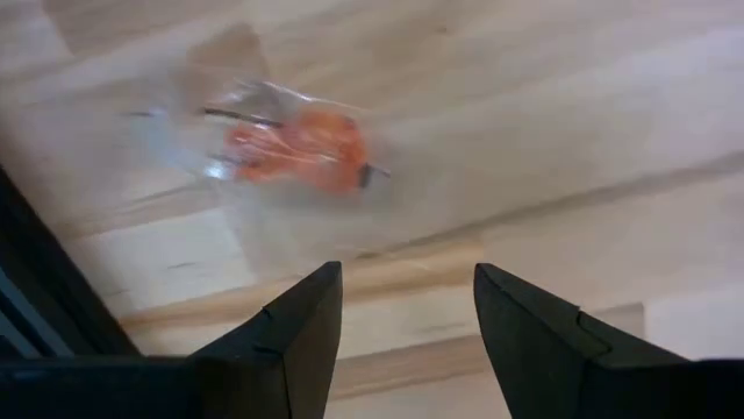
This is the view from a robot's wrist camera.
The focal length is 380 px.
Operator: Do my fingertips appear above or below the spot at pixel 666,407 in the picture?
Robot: above
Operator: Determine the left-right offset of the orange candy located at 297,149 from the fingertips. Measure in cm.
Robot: 3.4 to the left
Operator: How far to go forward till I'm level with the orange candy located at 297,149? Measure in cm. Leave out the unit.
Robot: 2.0
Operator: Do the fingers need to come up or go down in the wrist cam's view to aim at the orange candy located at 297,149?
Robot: up
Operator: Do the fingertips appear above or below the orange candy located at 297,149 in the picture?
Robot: below
